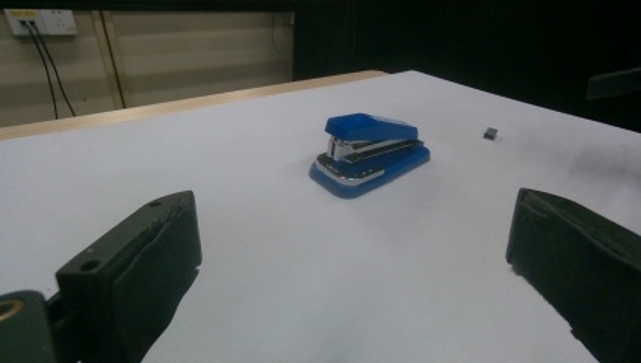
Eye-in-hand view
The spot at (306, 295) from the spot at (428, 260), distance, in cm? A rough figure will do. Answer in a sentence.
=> The segment joining the spot at (306, 295) and the spot at (428, 260) has a length of 9 cm.
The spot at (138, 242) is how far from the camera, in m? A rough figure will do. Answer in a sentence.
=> In this image, the depth of the spot at (138, 242) is roughly 0.06 m.
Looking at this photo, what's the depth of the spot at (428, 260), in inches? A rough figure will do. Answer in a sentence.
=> The spot at (428, 260) has a depth from the camera of 9 in.
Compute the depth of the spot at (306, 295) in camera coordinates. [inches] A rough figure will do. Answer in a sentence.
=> In this image, the depth of the spot at (306, 295) is roughly 7 in.
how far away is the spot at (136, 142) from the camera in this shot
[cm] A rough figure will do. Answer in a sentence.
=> The spot at (136, 142) is at a depth of 33 cm.
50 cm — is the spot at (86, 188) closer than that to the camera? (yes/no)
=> yes
